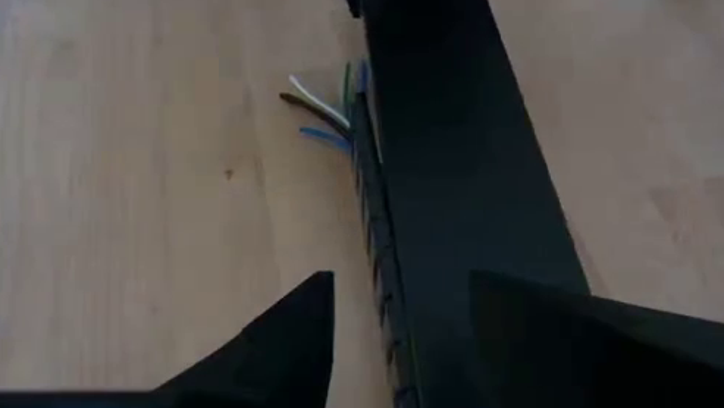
In camera coordinates, the black strip at <455, 191> has a depth of 15.0 cm.
From the lens, the surface at <153, 75> is about 24.7 cm away.
In this image, the depth of the surface at <122, 13> is roughly 27.1 cm.
The 3D distance between the surface at <78, 382> and the black strip at <455, 191> comes to 15.0 cm.
Of the surface at <570, 113> and the surface at <150, 341>, the lower depth value goes to the surface at <150, 341>.
